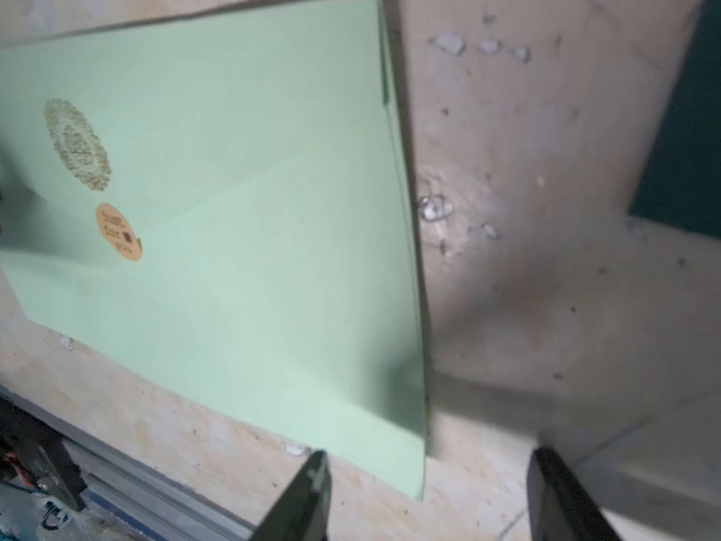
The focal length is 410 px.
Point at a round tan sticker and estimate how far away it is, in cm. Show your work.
Pixel: (116, 230)
Opposite edges: (98, 206), (138, 259)
Size in the image = sqrt((138 - 98)^2 + (259 - 206)^2) = 66 px
True size: about 2.0 cm
Distance from the camera = focal length * true size / size in the image = 410 * 2.0 / 66 = 12.4 cm
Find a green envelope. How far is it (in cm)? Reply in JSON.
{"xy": [238, 273], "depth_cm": 11.3}
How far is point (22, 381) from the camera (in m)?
0.261
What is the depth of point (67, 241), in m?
0.151
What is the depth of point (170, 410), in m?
0.176
